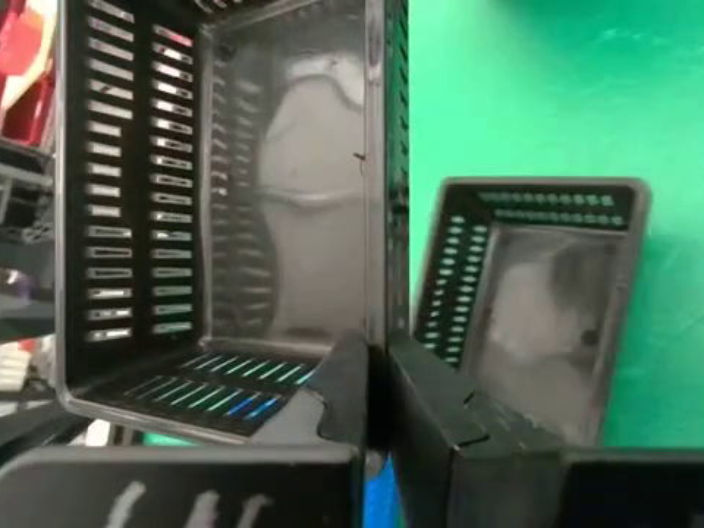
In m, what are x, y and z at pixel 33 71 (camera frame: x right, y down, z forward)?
(-1.414, -0.854, 2.034)

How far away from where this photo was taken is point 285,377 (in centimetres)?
16.1

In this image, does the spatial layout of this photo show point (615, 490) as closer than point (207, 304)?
Yes

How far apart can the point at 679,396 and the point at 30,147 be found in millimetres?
4256

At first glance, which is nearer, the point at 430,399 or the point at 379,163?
the point at 430,399

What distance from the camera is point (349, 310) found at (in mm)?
169

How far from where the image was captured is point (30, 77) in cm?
204.1

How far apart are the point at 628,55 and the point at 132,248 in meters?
0.31

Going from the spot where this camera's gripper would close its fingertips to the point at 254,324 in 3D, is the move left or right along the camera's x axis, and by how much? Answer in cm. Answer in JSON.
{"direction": "left", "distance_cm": 4.3}

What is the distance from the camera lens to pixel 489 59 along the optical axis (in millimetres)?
374

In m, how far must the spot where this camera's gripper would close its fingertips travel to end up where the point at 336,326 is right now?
0.06

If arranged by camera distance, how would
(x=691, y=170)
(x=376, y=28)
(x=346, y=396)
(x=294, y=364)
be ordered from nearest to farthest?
(x=346, y=396) < (x=376, y=28) < (x=294, y=364) < (x=691, y=170)

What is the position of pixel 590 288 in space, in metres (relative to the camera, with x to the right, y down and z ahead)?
(0.141, 0.015, 0.292)

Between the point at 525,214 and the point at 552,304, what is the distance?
0.191ft

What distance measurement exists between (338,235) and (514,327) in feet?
0.62

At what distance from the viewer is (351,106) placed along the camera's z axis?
0.559 feet

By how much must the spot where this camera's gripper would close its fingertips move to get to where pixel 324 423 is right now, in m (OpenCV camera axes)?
(-0.008, 0.002, -0.046)

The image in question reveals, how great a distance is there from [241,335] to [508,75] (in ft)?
0.94

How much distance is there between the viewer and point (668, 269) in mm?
272

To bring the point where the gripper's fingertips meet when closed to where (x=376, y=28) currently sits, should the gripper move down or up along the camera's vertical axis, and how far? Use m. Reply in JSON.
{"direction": "up", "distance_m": 0.069}

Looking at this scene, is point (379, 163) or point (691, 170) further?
point (691, 170)

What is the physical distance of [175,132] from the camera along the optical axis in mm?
184

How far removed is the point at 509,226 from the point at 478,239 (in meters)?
0.02

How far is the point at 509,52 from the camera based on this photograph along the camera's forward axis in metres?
0.36

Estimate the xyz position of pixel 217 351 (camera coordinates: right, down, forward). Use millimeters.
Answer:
(-53, 34, 184)

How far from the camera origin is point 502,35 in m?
0.37

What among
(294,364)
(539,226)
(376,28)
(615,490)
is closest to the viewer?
(615,490)
